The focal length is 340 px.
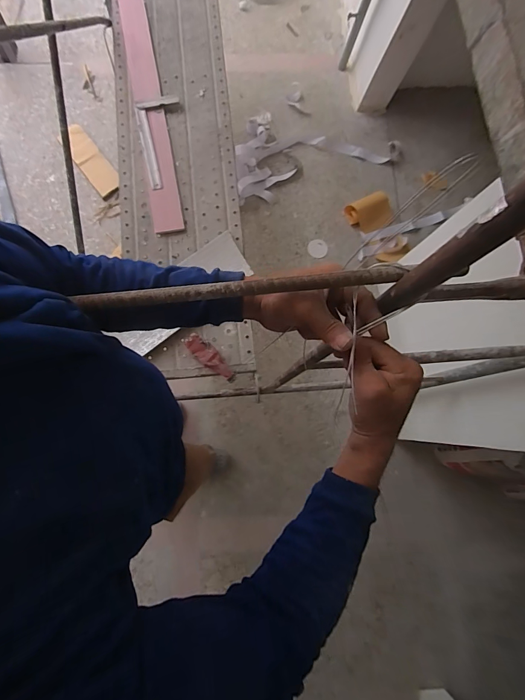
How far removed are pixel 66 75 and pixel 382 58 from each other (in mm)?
1634

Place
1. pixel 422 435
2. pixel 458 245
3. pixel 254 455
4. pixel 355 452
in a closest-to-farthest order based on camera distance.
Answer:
pixel 458 245
pixel 355 452
pixel 422 435
pixel 254 455

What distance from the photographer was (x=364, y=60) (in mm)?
1878

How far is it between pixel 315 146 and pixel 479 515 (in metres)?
1.91

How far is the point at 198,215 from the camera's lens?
119.8 centimetres

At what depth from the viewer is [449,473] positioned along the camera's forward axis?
164.9 centimetres

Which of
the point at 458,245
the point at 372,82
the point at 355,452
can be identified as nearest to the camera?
the point at 458,245

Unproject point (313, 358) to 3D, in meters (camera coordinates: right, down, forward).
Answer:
(0.078, 0.017, 0.620)

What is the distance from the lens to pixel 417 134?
1.95 m

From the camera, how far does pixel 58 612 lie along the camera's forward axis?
172mm

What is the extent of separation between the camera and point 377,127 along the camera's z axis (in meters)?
1.99

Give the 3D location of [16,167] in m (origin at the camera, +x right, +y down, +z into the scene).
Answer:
(-1.277, -0.934, 1.583)

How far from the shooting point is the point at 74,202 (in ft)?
3.02

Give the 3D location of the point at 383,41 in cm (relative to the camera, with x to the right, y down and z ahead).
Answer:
(53.2, -144.5, 175.7)

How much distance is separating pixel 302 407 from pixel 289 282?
132.2 cm

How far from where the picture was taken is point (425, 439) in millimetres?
1389

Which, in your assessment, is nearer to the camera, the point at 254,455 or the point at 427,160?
the point at 254,455

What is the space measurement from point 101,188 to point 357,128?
141.6cm

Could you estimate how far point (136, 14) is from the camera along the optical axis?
1325 mm

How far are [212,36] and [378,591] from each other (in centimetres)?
227.7

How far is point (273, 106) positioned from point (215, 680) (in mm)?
2291

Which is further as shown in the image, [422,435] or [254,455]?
[254,455]

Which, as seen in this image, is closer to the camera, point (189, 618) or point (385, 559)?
point (189, 618)
